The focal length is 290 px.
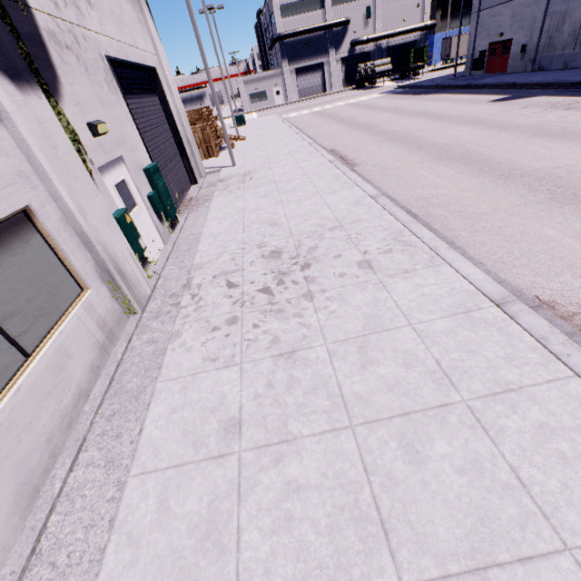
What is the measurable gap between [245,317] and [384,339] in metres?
2.31

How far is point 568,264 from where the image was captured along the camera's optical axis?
4953 millimetres

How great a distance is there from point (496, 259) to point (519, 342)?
2.43 metres

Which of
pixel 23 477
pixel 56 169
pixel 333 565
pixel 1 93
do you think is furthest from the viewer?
pixel 56 169

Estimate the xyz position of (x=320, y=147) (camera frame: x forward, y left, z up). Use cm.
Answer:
(1501, -157, 739)

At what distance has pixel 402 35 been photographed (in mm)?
48406

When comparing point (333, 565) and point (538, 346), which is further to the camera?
point (538, 346)

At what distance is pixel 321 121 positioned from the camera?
2508 cm

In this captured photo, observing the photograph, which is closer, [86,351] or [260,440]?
[260,440]

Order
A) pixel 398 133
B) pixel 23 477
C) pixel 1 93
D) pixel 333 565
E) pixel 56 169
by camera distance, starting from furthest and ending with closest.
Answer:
pixel 398 133 → pixel 56 169 → pixel 1 93 → pixel 23 477 → pixel 333 565

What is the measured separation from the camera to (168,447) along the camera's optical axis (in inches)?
132

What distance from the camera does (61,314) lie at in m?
4.30

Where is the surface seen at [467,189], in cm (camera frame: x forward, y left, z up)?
(820, -498, 286)

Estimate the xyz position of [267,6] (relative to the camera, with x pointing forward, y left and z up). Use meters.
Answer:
(50.19, 4.00, 49.01)

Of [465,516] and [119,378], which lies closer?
[465,516]

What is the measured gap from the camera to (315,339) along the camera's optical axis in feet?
14.1

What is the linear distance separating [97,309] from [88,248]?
3.49ft

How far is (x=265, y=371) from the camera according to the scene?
3.98 meters

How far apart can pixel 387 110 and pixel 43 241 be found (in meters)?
25.8

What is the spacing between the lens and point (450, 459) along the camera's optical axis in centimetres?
273

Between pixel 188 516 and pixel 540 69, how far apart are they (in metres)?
35.1

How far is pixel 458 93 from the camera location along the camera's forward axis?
902 inches

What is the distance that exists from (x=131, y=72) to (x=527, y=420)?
44.7 ft
